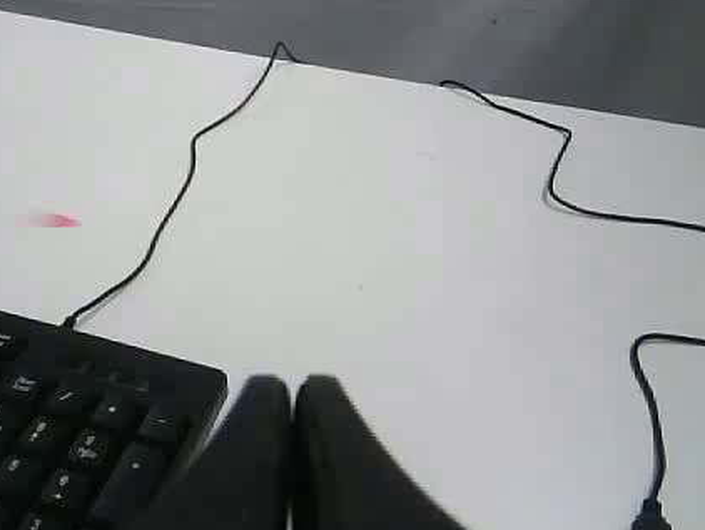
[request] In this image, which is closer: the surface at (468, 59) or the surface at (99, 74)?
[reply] surface at (99, 74)
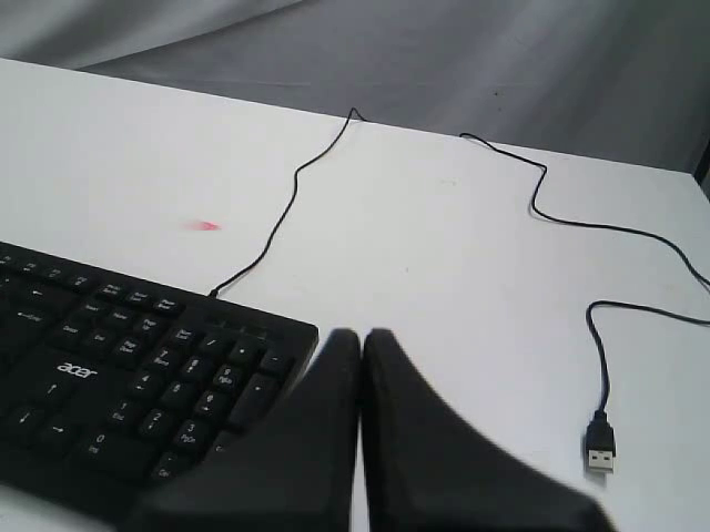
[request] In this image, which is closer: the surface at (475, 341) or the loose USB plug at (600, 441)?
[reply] loose USB plug at (600, 441)
